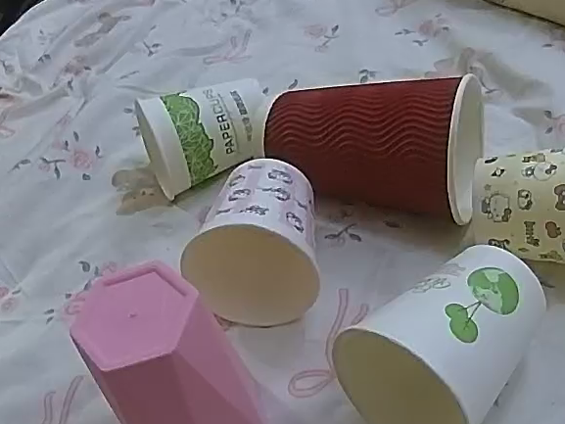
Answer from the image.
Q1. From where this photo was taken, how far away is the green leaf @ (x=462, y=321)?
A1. Roughly 22.7 centimetres from the viewpoint.

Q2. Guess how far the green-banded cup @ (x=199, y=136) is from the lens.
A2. 37.6 centimetres from the camera.

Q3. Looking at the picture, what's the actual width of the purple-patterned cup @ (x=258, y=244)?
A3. Something like 6.4 centimetres.

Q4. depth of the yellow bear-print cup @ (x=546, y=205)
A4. Estimated at 27.8 centimetres.

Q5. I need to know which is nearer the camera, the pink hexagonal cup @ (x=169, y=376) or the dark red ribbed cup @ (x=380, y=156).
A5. The pink hexagonal cup is closer.

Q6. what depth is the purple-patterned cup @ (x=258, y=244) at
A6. 28.7 centimetres, roughly.

